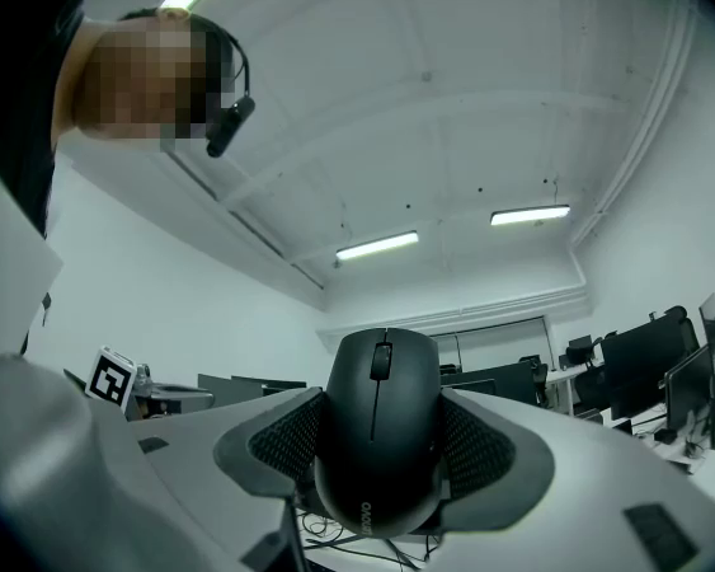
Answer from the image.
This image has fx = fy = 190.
Q1. Please give distance of the spot at (478, 146) from the spot at (239, 257). Give it in feet.
A1. 11.3 feet.

Q2. What's the range from the camera to the spot at (327, 340) (feet)?
A2. 12.9 feet.

Q3. Depth reading at the spot at (309, 136) (feet)?
A3. 5.9 feet.

Q4. Would you say the spot at (478, 146) lies more than 3 feet from where the camera is? (yes/no)
A4. Yes.

Q5. Report the depth value at the spot at (239, 257). Give it in feet.
A5. 8.5 feet.

Q6. Which has the lower depth value, the spot at (365, 179) or the spot at (349, 290)?
A6. The spot at (365, 179).

Q7. How much distance lies between the spot at (327, 340) and the spot at (349, 290), point to point (feet)?
A7. 3.8 feet.

